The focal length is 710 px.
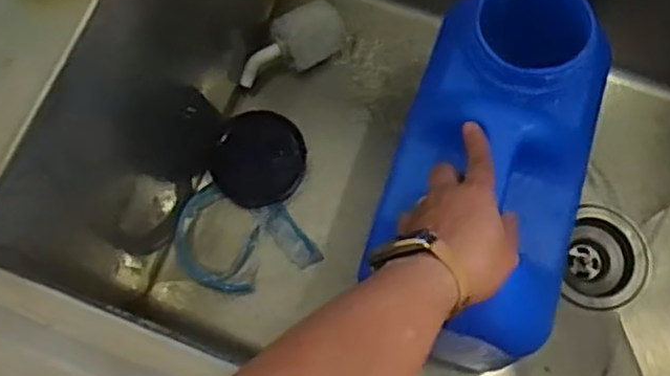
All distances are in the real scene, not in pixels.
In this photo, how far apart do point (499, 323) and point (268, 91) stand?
42.7cm

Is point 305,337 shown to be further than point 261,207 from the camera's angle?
No

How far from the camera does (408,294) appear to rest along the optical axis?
40.0cm

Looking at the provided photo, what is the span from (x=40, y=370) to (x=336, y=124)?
0.504 m

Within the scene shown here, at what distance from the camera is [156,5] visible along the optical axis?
811 millimetres

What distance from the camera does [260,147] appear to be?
79.7cm

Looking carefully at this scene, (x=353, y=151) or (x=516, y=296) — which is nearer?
(x=516, y=296)

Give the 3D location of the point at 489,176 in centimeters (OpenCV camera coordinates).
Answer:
(10.9, -0.9, 49.8)

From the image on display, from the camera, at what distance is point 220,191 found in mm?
814

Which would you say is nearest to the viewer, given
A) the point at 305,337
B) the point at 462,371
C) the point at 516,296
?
the point at 305,337

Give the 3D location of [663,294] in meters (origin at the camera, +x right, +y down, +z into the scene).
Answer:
(0.361, 0.116, 0.787)

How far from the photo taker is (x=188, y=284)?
0.798 m

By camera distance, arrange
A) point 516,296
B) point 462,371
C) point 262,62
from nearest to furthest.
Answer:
point 516,296 → point 462,371 → point 262,62

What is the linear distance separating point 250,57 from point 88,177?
0.753 ft

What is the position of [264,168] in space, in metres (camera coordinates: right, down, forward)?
(-0.079, -0.024, 0.802)

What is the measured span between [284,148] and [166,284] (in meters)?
0.198

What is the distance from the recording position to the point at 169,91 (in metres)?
0.841

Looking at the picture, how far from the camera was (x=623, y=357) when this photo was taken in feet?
2.527

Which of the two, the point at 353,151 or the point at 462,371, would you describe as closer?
the point at 462,371

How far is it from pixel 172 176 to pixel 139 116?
3.18 inches

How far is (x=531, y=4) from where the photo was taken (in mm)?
573

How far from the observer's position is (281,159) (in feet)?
2.637

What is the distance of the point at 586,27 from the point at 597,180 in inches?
11.43
